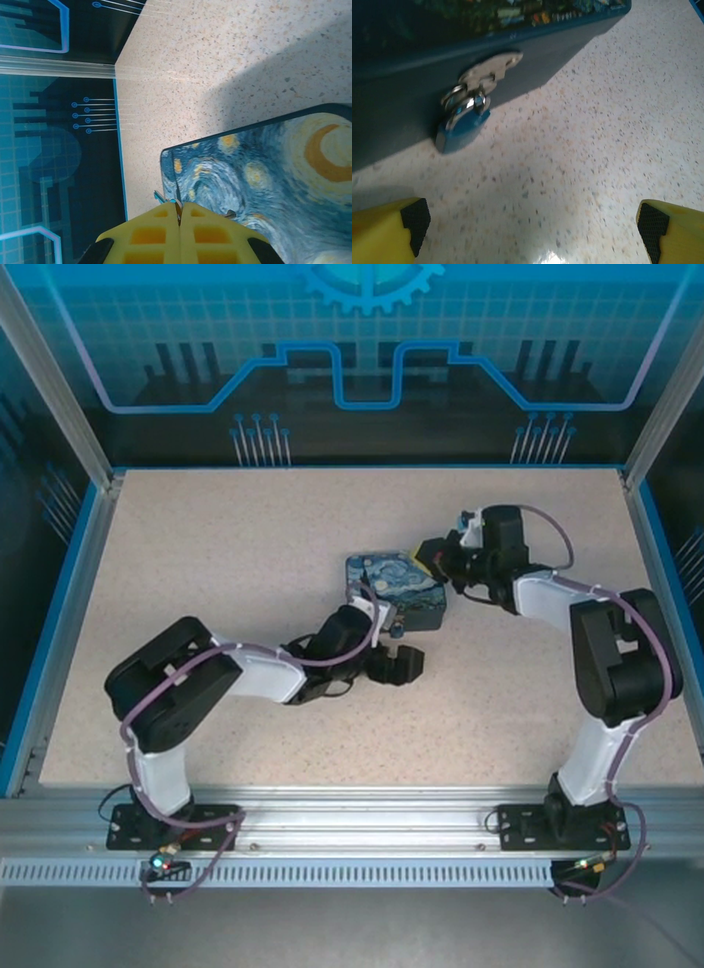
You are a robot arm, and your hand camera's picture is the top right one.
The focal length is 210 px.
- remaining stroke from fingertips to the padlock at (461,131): 15 mm
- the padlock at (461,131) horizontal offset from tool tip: Left: 30 mm
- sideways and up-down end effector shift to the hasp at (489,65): Left: 13 mm, up: 62 mm
